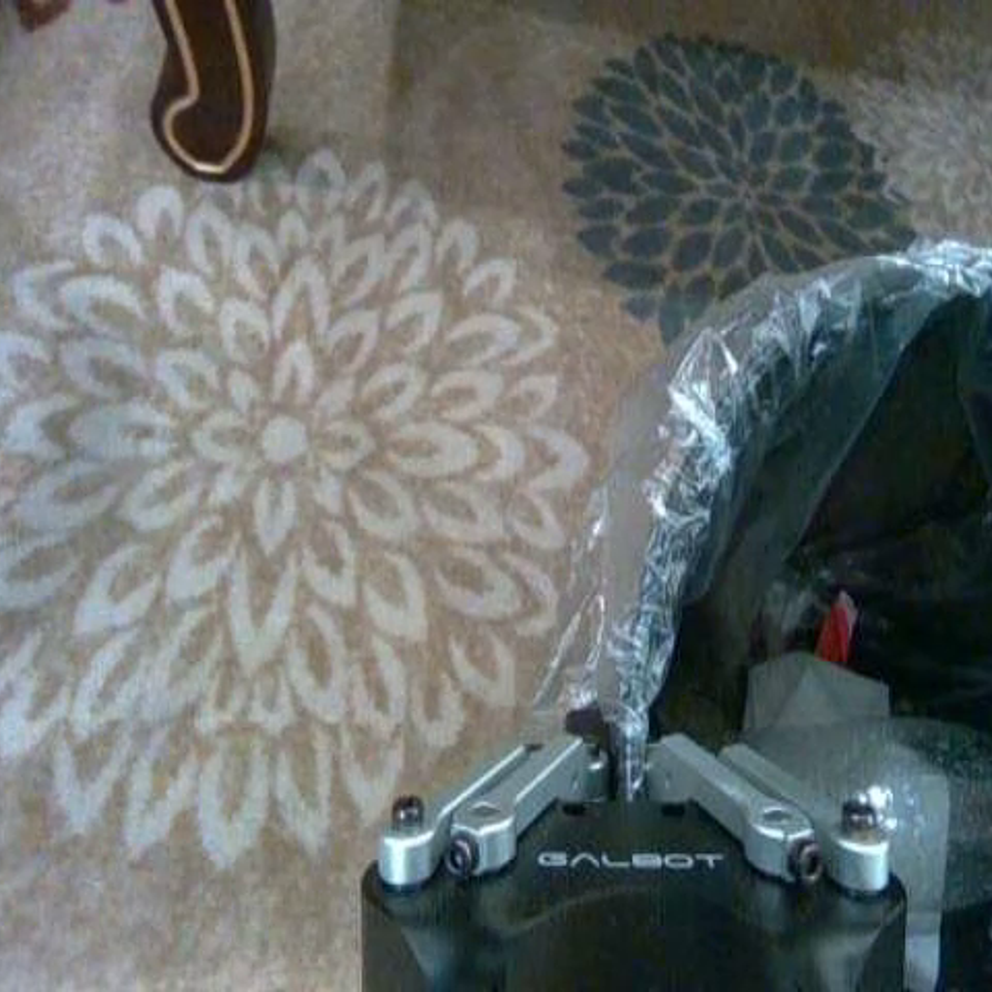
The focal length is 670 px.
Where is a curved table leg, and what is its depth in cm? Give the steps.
Pixel: (215, 83)
Endpoints: (158, 89), (270, 91)
Size in pixels = √((270 - 158)² + (91 - 89)²) = 112 px
Real size ≈ 8.2 cm
Distance from the camera = focal length · real size / size in pixels = 670 · 8.2 / 112 = 49.1 cm
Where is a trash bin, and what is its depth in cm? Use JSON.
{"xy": [972, 439], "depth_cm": 21.0}
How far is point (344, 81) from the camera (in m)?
0.628
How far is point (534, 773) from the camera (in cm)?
14.0
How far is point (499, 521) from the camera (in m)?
0.505
